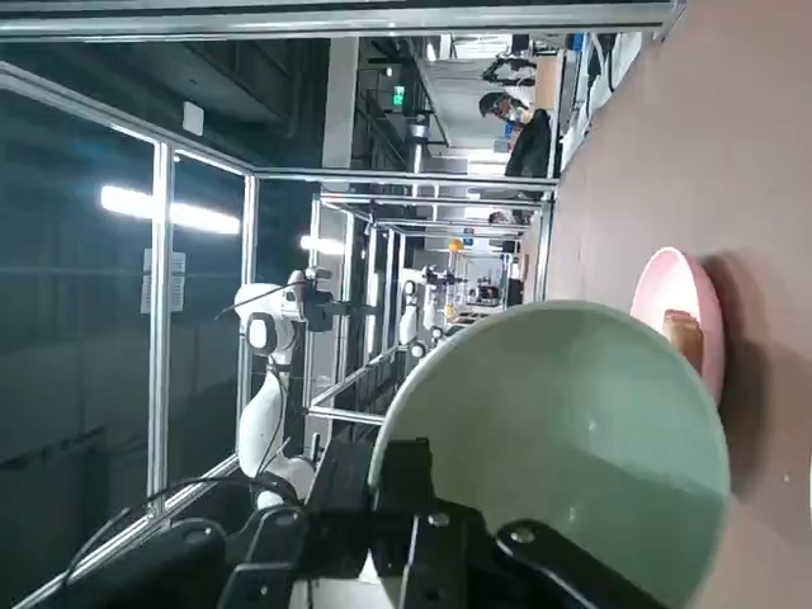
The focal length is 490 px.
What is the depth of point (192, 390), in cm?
367.4
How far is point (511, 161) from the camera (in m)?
2.49
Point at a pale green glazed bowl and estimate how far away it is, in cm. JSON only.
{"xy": [562, 415], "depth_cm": 17.6}
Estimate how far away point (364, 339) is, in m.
4.50
